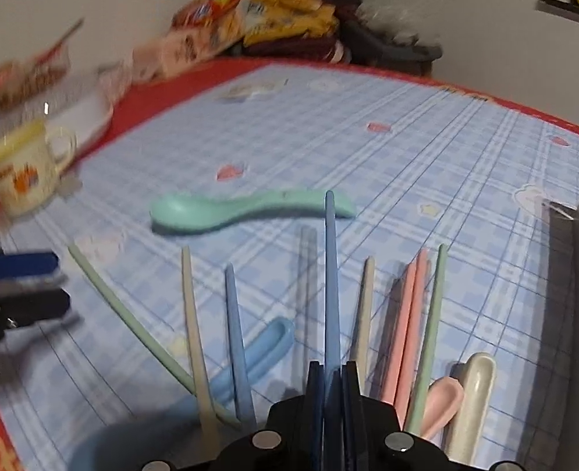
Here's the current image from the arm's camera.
Input: Please compute the straight-line distance between the surface at column 329, row 101 and the surface at column 533, row 254. I need it in millimeters. Use a full sentence.
Output: The distance from the surface at column 329, row 101 to the surface at column 533, row 254 is 320 mm.
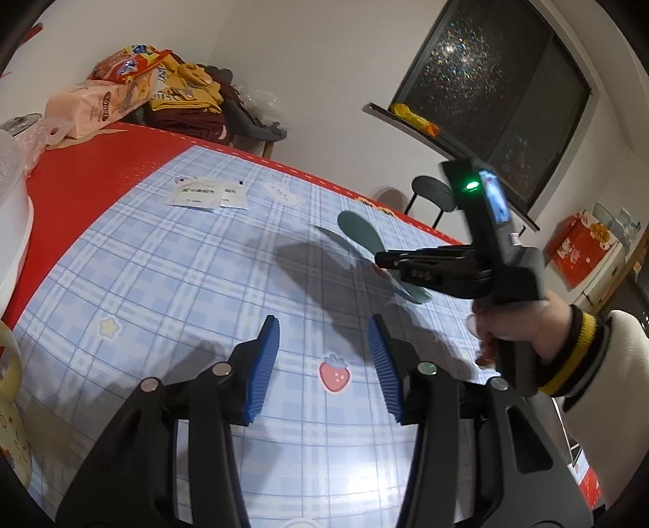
Input: Please compute the straight-line distance between the surface at column 266, row 470 and the surface at column 347, row 418. I need it in millimeters. Use a full sentence.
Output: The distance from the surface at column 266, row 470 to the surface at column 347, row 418 is 66 mm.
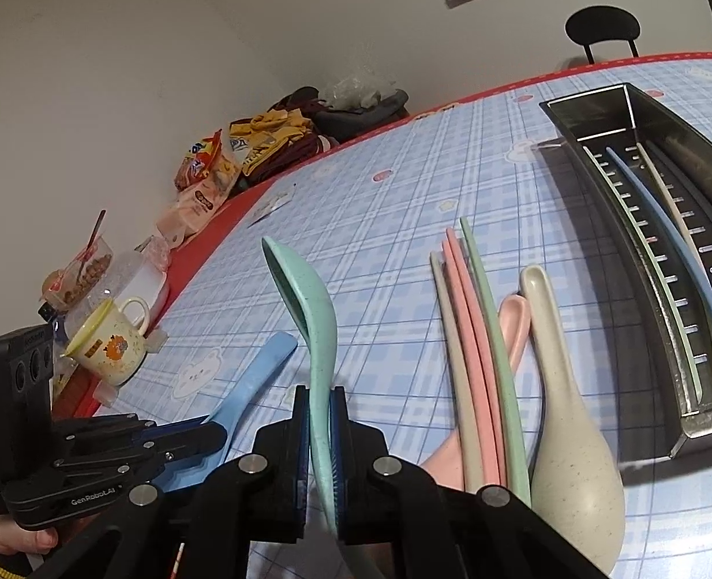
Input: Please compute the straight-line distance between the surface at column 190, row 38 and the surface at column 192, row 355. I need it in millimeters. Use a full sentence.
Output: The distance from the surface at column 190, row 38 to the surface at column 192, row 355 is 1188 mm.
